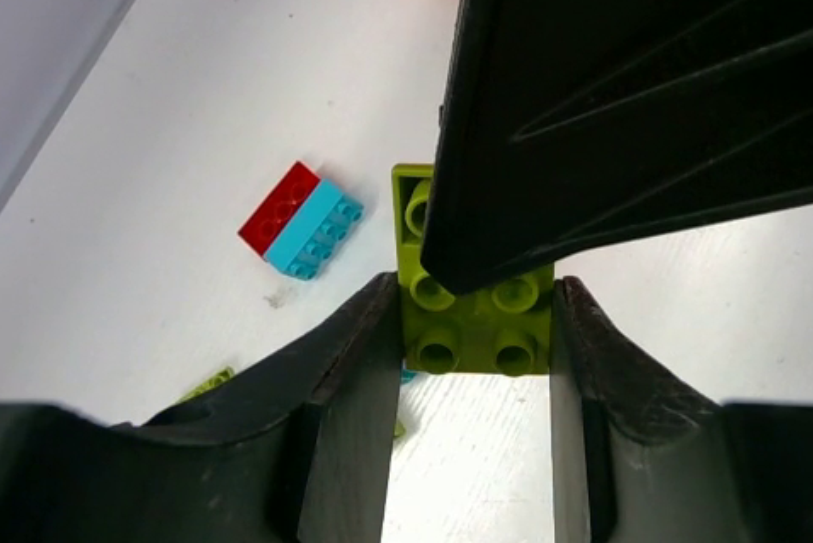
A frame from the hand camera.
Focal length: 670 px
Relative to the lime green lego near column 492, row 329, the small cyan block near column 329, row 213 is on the left in the image.
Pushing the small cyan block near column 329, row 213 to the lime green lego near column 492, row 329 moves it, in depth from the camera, closer
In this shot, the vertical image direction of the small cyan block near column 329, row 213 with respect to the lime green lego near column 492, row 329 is up.
